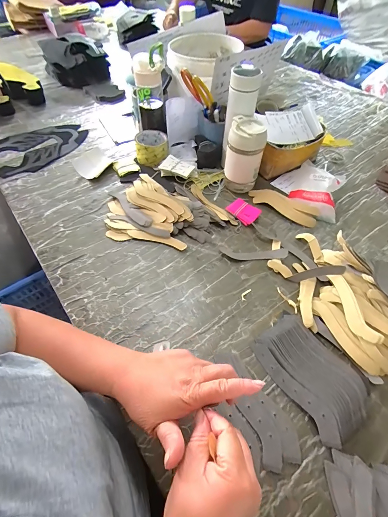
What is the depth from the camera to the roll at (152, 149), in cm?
71.6
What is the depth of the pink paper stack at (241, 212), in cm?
60.4
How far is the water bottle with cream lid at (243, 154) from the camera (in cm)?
61.0
